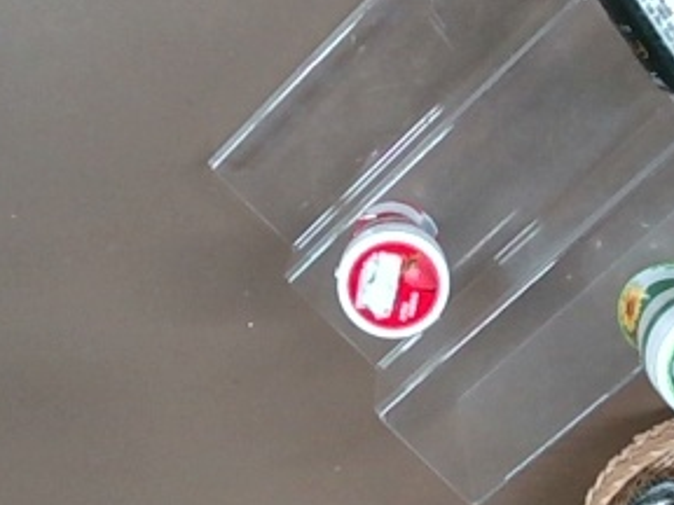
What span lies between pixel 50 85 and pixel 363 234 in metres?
0.262

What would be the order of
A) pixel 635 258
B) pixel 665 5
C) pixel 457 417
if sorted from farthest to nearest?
pixel 457 417
pixel 635 258
pixel 665 5

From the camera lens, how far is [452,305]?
0.569 metres

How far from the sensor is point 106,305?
61.4cm

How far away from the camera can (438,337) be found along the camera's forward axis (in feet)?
1.819

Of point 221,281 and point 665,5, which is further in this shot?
point 221,281

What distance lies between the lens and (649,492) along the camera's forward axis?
0.572m

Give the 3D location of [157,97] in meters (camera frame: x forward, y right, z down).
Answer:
(0.579, -0.109, -0.095)

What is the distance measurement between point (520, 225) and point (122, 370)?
10.94 inches

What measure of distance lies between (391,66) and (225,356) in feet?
0.710

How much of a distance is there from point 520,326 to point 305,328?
0.147 m

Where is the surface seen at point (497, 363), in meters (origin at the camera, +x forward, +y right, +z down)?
(0.529, 0.092, 0.064)

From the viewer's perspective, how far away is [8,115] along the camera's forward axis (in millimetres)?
588

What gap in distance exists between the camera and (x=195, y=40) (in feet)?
1.865

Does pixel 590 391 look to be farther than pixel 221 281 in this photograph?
No

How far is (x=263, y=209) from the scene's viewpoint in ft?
1.932

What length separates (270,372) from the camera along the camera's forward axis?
617mm

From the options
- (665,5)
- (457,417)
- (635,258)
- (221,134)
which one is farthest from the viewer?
(221,134)

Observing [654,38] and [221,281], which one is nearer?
[654,38]

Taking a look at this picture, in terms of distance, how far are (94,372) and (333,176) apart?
0.208m

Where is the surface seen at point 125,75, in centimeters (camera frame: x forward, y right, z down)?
(57.7, -12.7, -10.7)

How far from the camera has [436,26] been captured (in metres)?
0.555

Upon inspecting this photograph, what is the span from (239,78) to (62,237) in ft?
0.504
